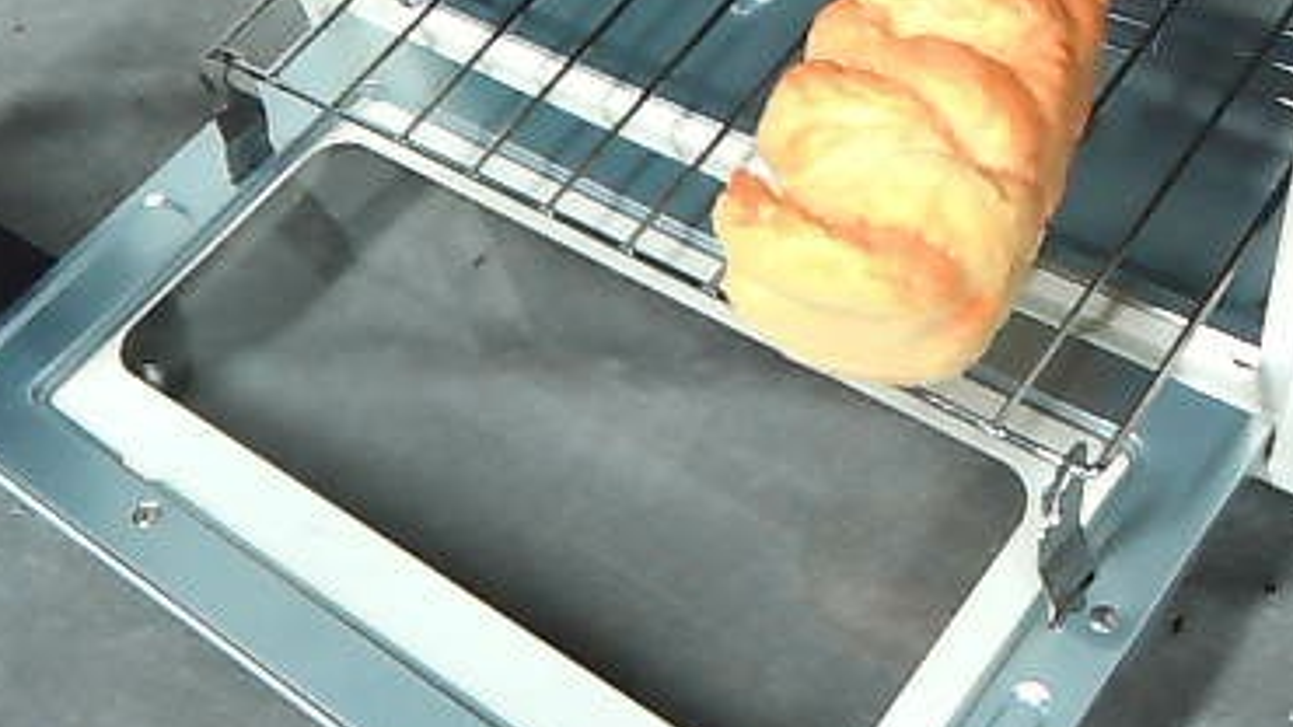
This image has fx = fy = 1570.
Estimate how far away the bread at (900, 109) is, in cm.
30.6
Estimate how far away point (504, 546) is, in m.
0.406
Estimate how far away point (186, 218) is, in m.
0.441
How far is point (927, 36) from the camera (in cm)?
30.2
